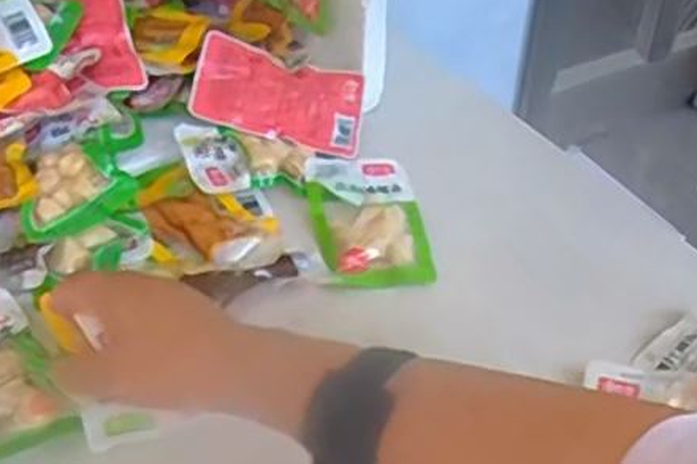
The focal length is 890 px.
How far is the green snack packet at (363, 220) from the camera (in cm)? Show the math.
Edge pixels: (308, 159), (434, 280)
Actual span: about 13.3 cm
Span in the image = sqrt((434 - 308)^2 + (280 - 159)^2) = 175 px
Distance from the camera = focal length * actual span / span in the image = 890 * 13.3 / 175 = 67.6 cm
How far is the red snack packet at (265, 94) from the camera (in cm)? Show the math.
Edge pixels: (195, 70), (361, 119)
Actual span: about 14.3 cm
Span in the image = sqrt((361 - 195)^2 + (119 - 70)^2) = 173 px
Distance from the camera = focal length * actual span / span in the image = 890 * 14.3 / 173 = 73.6 cm
